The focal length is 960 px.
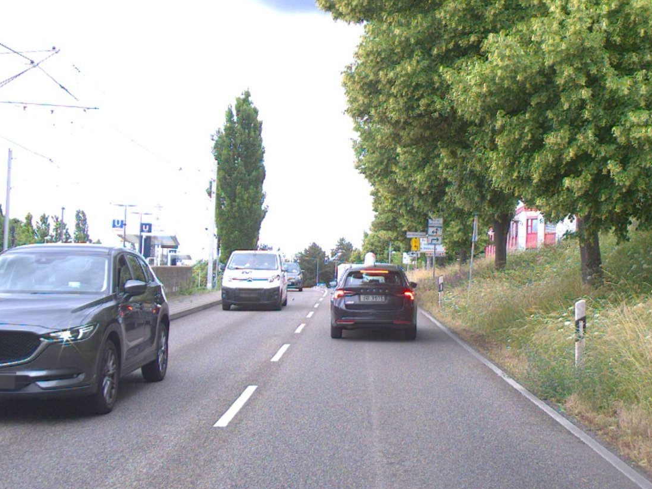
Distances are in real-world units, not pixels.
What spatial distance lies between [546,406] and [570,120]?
20.6 feet

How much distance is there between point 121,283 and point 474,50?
8.63 meters

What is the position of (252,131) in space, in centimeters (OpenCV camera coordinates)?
(-481, -710, 6397)

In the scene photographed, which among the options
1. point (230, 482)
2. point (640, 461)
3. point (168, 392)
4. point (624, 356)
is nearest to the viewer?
point (230, 482)

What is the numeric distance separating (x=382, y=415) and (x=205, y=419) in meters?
1.75

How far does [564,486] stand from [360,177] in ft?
95.8

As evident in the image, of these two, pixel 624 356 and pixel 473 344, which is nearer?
pixel 624 356

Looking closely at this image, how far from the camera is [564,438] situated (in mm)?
8557

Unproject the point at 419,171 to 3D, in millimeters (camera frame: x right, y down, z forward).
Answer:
(3202, -2369, 32713)

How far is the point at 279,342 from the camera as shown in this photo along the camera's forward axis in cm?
1873

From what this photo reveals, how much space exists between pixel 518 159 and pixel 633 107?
2094 millimetres

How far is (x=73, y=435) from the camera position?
866cm

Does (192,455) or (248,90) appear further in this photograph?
(248,90)

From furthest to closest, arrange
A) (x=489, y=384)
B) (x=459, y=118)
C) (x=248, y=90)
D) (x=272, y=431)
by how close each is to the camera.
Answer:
(x=248, y=90) → (x=459, y=118) → (x=489, y=384) → (x=272, y=431)

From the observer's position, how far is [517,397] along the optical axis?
36.5 ft

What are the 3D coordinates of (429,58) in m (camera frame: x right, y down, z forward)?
(1.96, -3.35, 18.19)

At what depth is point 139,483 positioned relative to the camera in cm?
683

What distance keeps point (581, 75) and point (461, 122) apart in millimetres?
3726

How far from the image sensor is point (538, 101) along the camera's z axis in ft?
51.0

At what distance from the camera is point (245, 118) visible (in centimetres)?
6386

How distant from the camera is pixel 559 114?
50.3 ft

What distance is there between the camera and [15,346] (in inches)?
391

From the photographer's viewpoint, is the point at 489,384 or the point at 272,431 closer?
the point at 272,431
